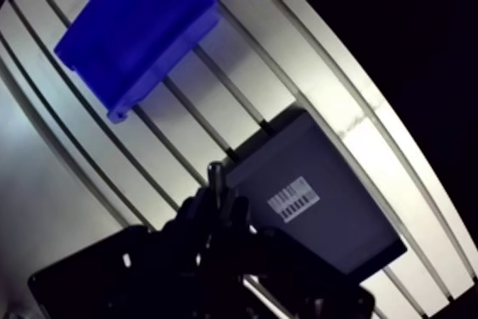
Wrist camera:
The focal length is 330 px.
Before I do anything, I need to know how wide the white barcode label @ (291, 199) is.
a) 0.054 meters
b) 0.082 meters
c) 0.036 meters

c

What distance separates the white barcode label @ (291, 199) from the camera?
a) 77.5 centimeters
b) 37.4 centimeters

b

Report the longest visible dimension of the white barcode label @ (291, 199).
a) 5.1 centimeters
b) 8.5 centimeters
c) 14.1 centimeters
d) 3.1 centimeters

a

